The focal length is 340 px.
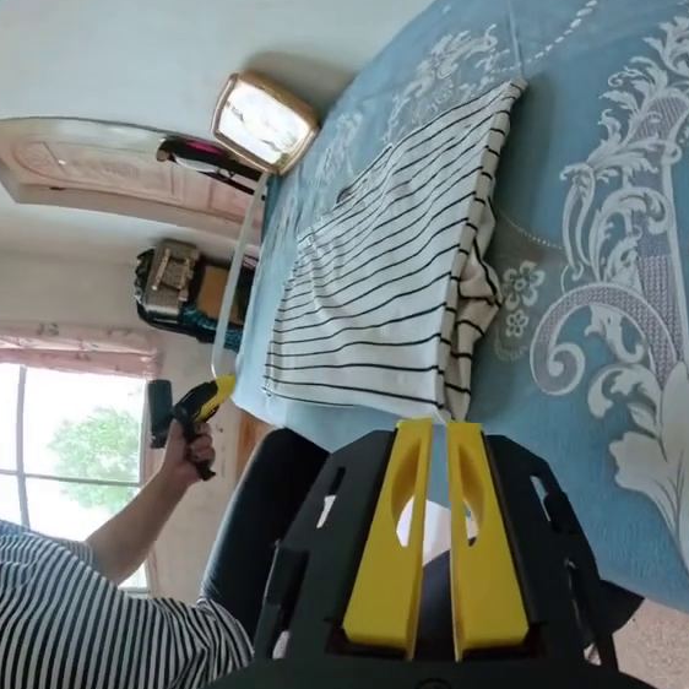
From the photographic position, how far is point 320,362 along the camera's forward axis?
0.736 metres

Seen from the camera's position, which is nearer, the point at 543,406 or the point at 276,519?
the point at 543,406

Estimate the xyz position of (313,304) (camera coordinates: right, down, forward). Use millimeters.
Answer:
(-79, -100, 885)

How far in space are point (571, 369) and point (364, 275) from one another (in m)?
0.464

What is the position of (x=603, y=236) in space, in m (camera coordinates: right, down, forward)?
(0.219, -0.112, 0.247)

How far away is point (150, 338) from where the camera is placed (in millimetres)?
4512

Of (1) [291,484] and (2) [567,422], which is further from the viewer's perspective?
(1) [291,484]

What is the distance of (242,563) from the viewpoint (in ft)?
2.330

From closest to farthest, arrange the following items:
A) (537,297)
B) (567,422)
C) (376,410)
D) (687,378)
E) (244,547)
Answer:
(687,378)
(567,422)
(537,297)
(376,410)
(244,547)

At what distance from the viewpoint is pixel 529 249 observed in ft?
1.069

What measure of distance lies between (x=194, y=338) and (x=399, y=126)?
4649mm

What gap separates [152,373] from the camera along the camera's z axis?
14.714 ft

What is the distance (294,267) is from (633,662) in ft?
5.273

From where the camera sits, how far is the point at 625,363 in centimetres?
19.8

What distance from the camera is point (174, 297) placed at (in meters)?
3.652

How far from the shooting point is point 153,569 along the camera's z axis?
419.1 centimetres

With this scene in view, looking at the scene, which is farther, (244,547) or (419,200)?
(244,547)

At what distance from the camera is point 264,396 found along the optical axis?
123.1 cm

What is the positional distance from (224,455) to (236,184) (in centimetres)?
383.5

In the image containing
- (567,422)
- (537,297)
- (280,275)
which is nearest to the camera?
(567,422)

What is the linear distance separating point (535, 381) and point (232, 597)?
805mm

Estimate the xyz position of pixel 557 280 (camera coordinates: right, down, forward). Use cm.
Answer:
(19.1, -7.0, 28.1)

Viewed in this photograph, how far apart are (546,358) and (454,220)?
0.712ft
